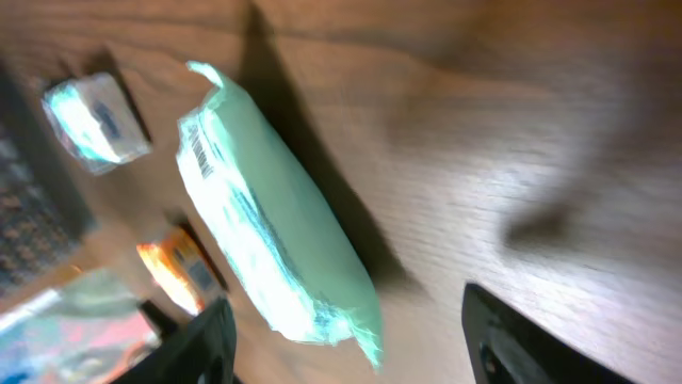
Prompt: side-to-side offset of the pale green soft packet near (261, 206) from fingertips
Measure in millimeters. Use signs: + is right.
Response: -26

Prompt: Given the gripper's current pointing direction, how far ahead of the fingertips is the pale green soft packet near (261, 206) (millimeters)?
Response: 32

Prompt: in gripper frame, up/down to the pale green soft packet near (261, 206) (millimeters)? Count down as positive.
Response: -18

